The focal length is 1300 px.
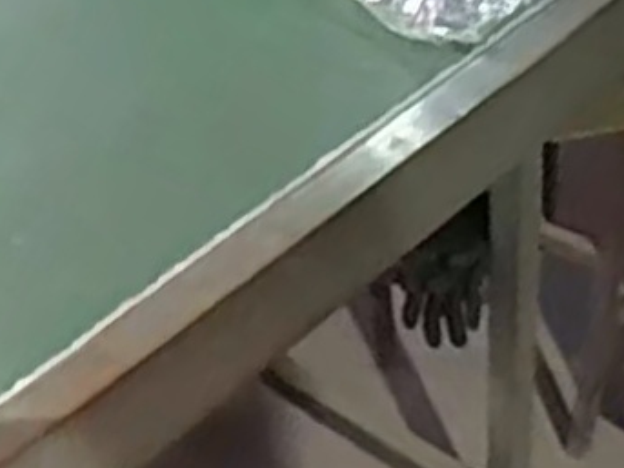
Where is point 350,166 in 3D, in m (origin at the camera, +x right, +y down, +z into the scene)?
(0.033, -0.059, 1.156)

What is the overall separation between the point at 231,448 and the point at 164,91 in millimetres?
559

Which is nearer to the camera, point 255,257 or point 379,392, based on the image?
point 255,257

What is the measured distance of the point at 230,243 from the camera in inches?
40.41

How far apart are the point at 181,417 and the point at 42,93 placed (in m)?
0.815

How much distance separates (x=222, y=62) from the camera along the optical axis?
1.687 m

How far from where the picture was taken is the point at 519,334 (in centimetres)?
153.2

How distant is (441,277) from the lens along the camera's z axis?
142.5cm

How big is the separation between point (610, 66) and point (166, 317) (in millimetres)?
681

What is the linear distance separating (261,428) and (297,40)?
0.620 m

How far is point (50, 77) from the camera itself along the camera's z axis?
67.08 inches

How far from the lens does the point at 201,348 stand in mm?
1007

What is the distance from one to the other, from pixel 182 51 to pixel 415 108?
0.553 metres

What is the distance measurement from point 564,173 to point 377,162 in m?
0.478

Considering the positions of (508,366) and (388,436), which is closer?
(508,366)

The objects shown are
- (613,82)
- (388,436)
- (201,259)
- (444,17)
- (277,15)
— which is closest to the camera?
(201,259)

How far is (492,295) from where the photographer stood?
1.460 m

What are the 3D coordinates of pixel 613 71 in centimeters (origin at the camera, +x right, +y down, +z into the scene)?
(33.1, -17.7, 145.7)

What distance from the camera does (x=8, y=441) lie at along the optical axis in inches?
35.24

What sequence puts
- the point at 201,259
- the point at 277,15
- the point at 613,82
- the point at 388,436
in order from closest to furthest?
the point at 201,259, the point at 613,82, the point at 277,15, the point at 388,436

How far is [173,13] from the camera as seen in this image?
5.393ft

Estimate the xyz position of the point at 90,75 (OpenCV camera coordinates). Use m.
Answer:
(-0.290, -0.206, 1.706)

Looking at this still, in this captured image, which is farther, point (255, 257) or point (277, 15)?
point (277, 15)
